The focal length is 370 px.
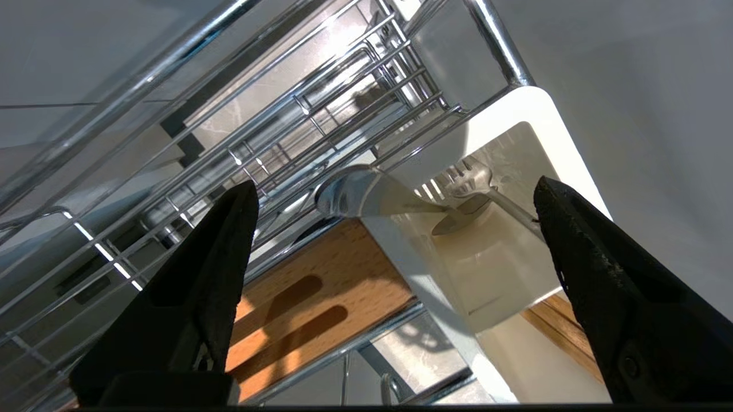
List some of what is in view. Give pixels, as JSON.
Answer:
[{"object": "utensil caddy", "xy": [515, 143]}, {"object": "fork", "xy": [476, 189]}]

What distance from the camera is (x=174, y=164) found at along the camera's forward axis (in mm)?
599

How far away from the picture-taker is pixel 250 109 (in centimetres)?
69.4

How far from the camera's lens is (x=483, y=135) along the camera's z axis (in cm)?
13.0
